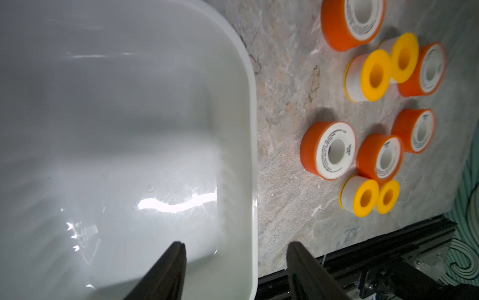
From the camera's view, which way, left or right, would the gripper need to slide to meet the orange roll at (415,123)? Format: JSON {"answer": "right"}
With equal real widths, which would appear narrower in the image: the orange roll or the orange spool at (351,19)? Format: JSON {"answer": "the orange roll"}
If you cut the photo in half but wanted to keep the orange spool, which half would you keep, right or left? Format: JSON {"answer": "right"}
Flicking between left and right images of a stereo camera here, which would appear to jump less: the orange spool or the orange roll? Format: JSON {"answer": "the orange roll"}
